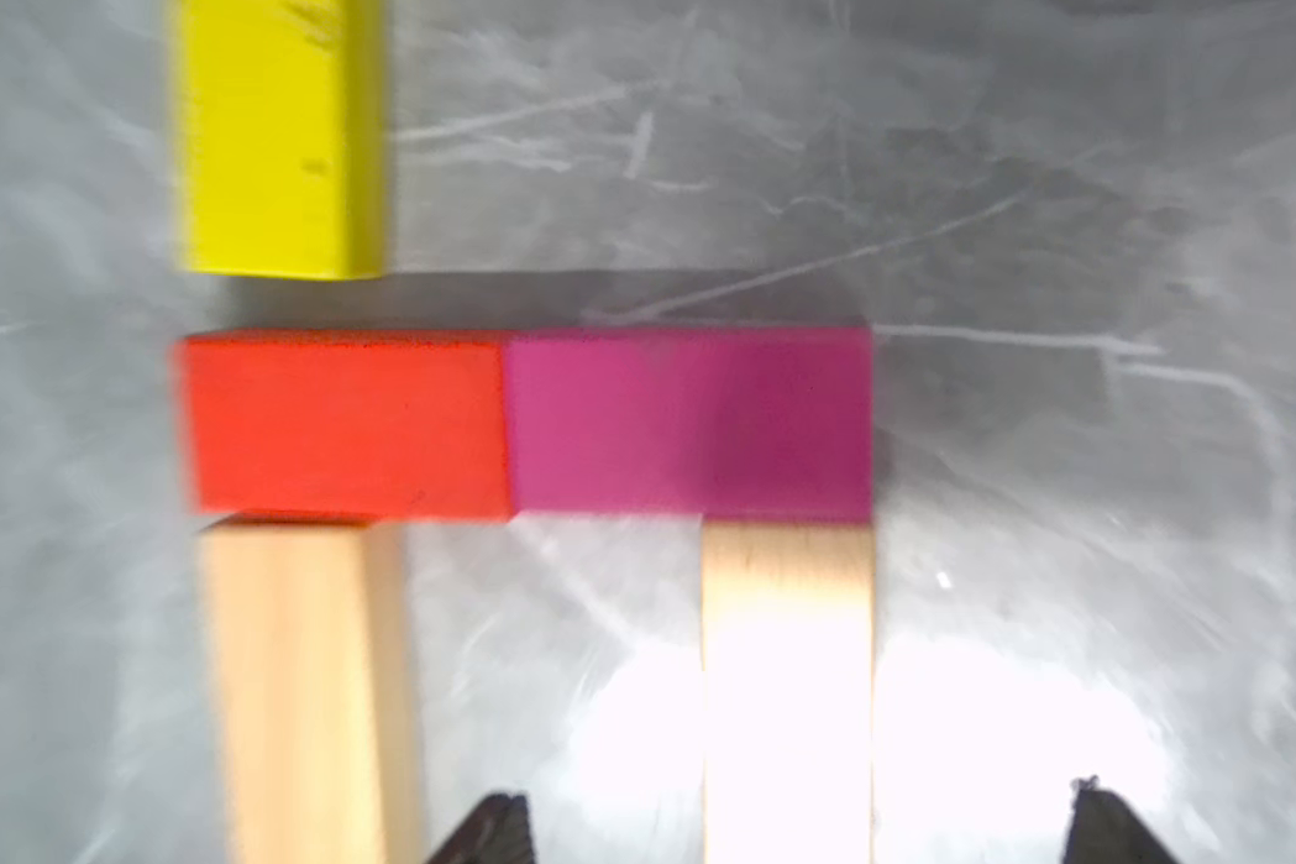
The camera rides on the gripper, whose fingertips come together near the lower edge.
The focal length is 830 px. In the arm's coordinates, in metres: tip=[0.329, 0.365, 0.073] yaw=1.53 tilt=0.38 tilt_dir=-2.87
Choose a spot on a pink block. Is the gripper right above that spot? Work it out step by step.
Pink block: pixel (717, 423)
Where the gripper would land: (801, 662)
Error right in the image ≈ -0.014 m
Error up in the image ≈ 0.038 m
Image right, in the arm's axes = (cos(yaw), sin(yaw)) = (cos(1.53), sin(1.53)) = (0.041, 0.999)
Image up, in the arm's axes = (-sin(yaw), cos(yaw)) = (-0.999, 0.041)
Move = error right × image right + error up × image up = -0.014 × (0.041, 0.999) + 0.038 × (-0.999, 0.041) = (-0.039, -0.012) m
Goal = tip + move = (0.329, 0.365) + (-0.039, -0.012) = (0.290, 0.353) m
Distance to move = √((-0.039)² + (-0.012)²) = 0.041 m
Lined up (within 0.02 m)? 0.041 ≥ 0.02, so no
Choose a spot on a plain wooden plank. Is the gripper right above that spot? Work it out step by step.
Plain wooden plank: pixel (791, 577)
Where the gripper would land: (801, 662)
Error right in the image ≈ -0.002 m
Error up in the image ≈ 0.015 m
Image right, in the arm's axes = (cos(yaw), sin(yaw)) = (cos(1.53), sin(1.53)) = (0.041, 0.999)
Image up, in the arm's axes = (-sin(yaw), cos(yaw)) = (-0.999, 0.041)
Move = error right × image right + error up × image up = -0.002 × (0.041, 0.999) + 0.015 × (-0.999, 0.041) = (-0.015, -0.001) m
Goal = tip + move = (0.329, 0.365) + (-0.015, -0.001) = (0.314, 0.364) m
Distance to move = √((-0.015)² + (-0.001)²) = 0.015 m
Lined up (within 0.02 m)? 0.015 < 0.02, so yes
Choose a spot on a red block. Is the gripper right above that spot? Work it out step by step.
Red block: pixel (330, 423)
Where the gripper would land: (801, 662)
Error right in the image ≈ -0.081 m
Error up in the image ≈ 0.038 m
Image right, in the arm's axes = (cos(yaw), sin(yaw)) = (cos(1.53), sin(1.53)) = (0.041, 0.999)
Image up, in the arm's axes = (-sin(yaw), cos(yaw)) = (-0.999, 0.041)
Move = error right × image right + error up × image up = -0.081 × (0.041, 0.999) + 0.038 × (-0.999, 0.041) = (-0.041, -0.079) m
Goal = tip + move = (0.329, 0.365) + (-0.041, -0.079) = (0.288, 0.286) m
Distance to move = √((-0.041)² + (-0.079)²) = 0.089 m
Lined up (within 0.02 m)? 0.089 ≥ 0.02, so no
